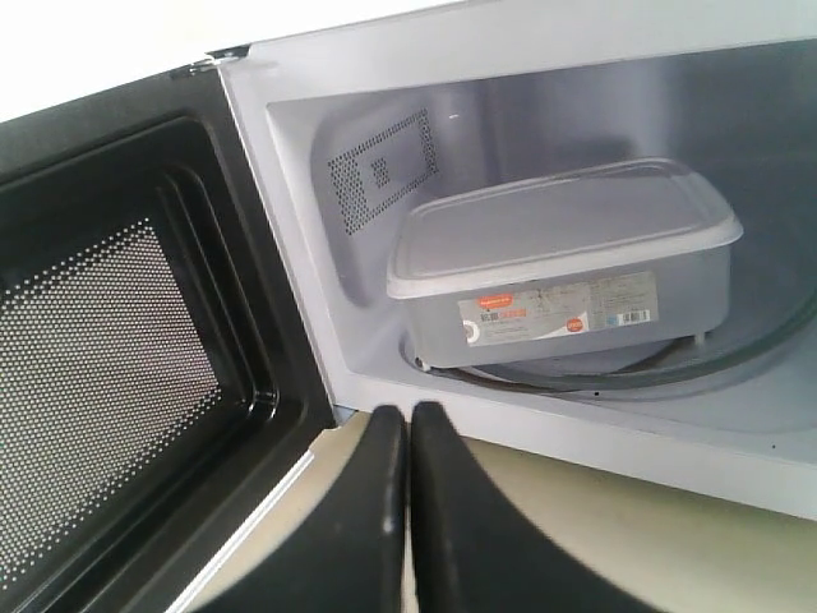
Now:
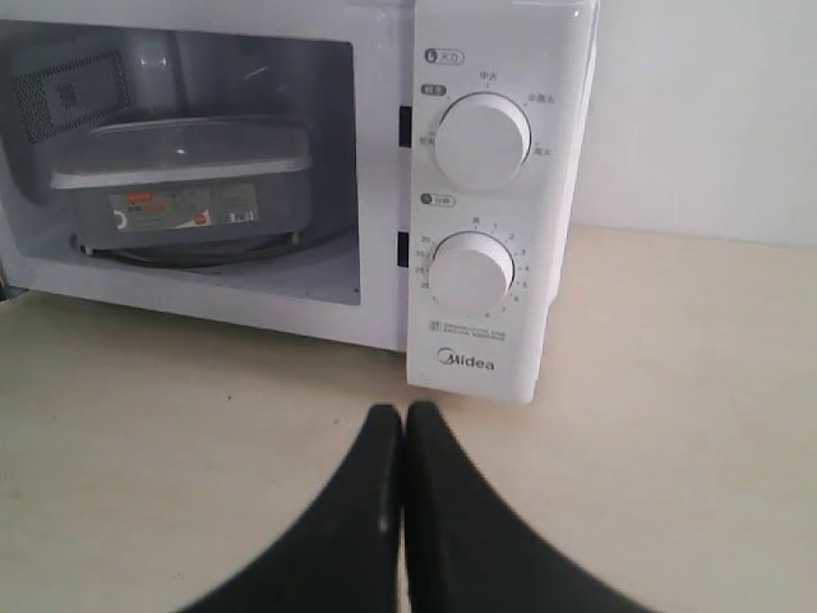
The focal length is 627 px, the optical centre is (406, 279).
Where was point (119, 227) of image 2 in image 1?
[469, 341]
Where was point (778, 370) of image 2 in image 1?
out of view
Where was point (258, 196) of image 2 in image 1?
[659, 287]
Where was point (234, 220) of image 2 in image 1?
[622, 322]
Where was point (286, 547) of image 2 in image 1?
on the gripper
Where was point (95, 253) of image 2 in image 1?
[434, 369]
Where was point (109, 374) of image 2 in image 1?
hidden
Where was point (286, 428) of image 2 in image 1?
out of view
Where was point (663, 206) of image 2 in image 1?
out of view
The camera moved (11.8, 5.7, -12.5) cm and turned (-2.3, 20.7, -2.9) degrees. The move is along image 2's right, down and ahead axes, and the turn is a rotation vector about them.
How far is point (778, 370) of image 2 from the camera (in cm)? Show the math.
Match in image 1: out of view, so can't triangulate
Depth ≈ 46.9 cm
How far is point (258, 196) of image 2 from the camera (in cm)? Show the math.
Match in image 1: (659, 287)
Lens distortion: small
Without the rotation = (659, 287) rotated by (2.3, -20.7, 2.9) degrees = (420, 268)
Parallax in x = 420 − 258 = 162 px
Pixels from centre = 420 − 406 = 14 px
Depth = (focal length × move right − pixels from centre × move ahead) ÷ parallax = (627 × 11.8 − 14 × (-12.5)) ÷ 162 = (7398.6 − (-175)) ÷ 162 = 7573.6 ÷ 162 = 46.8 cm
